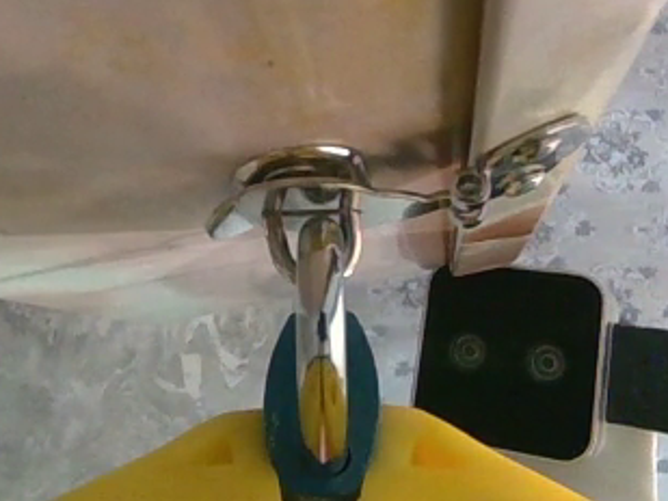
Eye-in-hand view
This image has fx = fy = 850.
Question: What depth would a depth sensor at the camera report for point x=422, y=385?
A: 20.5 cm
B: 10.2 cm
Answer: A

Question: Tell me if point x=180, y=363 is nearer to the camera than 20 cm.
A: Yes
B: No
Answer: B

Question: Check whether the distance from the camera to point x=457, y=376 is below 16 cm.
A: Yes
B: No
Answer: B

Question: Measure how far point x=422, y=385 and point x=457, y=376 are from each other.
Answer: 0.8 cm

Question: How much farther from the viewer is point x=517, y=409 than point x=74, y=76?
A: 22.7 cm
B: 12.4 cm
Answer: B

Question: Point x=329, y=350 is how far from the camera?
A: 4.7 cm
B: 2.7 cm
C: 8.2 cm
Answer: C

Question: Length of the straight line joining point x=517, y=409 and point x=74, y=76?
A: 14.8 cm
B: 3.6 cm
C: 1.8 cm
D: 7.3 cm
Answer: A

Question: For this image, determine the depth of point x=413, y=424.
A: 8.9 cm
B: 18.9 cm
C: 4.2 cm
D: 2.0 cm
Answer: A

